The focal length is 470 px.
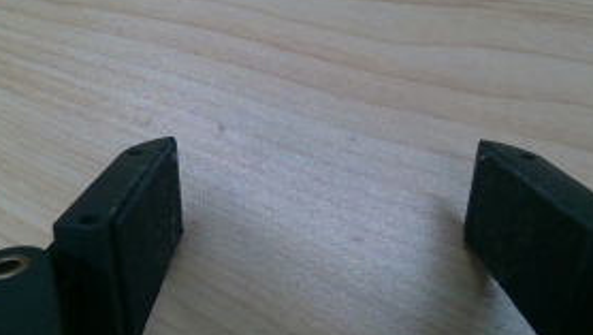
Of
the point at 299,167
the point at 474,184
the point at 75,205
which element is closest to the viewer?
the point at 75,205

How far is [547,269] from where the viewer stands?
7.1 cm

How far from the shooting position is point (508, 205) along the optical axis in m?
0.081

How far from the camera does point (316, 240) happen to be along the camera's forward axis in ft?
0.345

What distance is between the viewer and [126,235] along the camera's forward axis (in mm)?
63

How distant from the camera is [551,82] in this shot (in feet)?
0.414

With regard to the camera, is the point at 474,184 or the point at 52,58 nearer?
the point at 474,184

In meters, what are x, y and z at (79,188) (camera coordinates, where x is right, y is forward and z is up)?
(-0.052, 0.109, -0.005)

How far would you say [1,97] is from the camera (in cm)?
12.1

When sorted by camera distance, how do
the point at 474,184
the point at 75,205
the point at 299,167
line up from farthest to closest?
the point at 299,167
the point at 474,184
the point at 75,205

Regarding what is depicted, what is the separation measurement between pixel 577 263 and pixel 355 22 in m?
0.092

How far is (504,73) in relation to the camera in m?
0.127

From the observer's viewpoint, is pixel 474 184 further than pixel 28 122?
No

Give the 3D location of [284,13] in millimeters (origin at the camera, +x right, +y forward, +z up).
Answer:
(-4, 136, 45)

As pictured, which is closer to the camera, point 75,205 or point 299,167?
point 75,205

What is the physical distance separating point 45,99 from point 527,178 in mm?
115

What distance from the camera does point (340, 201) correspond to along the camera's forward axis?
109 mm

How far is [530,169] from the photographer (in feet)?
0.260

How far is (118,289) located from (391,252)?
6.2cm

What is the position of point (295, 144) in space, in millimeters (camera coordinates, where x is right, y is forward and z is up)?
(0, 116, 6)

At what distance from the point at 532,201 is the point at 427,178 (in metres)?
0.039

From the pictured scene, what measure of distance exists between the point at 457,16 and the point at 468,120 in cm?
3.7

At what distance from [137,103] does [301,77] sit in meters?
0.044
